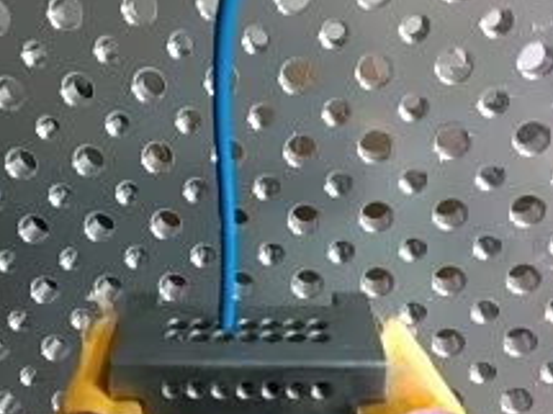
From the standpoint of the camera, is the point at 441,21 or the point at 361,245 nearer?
the point at 441,21

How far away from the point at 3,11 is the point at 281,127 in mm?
80

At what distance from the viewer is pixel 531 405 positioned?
9.27 inches

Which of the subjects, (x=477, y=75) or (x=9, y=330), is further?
(x=9, y=330)

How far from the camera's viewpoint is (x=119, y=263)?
0.747ft

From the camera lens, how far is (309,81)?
208mm

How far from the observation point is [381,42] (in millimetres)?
203

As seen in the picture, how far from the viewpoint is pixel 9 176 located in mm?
220

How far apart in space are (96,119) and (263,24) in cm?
5.3

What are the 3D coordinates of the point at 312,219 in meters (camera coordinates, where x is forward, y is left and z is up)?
(0.225, -0.010, -0.004)

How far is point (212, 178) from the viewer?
217 mm

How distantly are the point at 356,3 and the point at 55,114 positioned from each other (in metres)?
0.086

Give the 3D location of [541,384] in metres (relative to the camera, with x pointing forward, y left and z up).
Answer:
(0.233, -0.078, -0.053)

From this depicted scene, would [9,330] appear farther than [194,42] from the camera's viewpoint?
Yes

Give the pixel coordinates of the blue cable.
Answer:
[227,106]

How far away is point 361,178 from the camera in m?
0.215

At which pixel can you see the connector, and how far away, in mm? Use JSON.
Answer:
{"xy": [248, 358], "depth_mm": 114}

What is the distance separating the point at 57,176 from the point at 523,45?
5.11 inches

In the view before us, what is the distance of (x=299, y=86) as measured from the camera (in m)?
0.210
